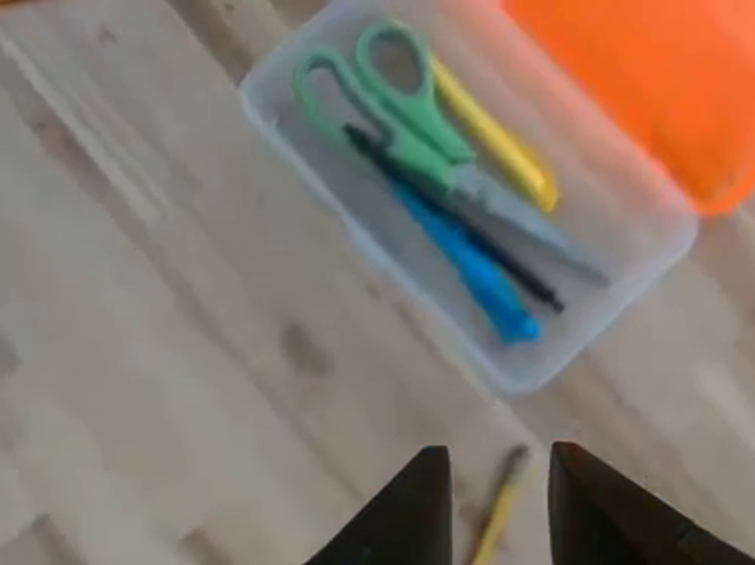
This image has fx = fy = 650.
(1) Could you work out how far sideways the hand has to go to line up with the yellow pen at <501, 144>? Measure in cm.
Solution: right by 2.4 centimeters
(2) What is the up/down distance the TCP must travel in the tool frame to align with the yellow pen at <501, 144>? Measure in cm.
Solution: up by 4.2 centimeters
(3) From the tips of the fingers, how far is it to the blue pen at <453, 247>? Measure in cm.
Solution: roughly 24.0 centimeters
(4) Range to the yellow pen at <501, 144>? Measure in cm.
Solution: roughly 34.1 centimeters
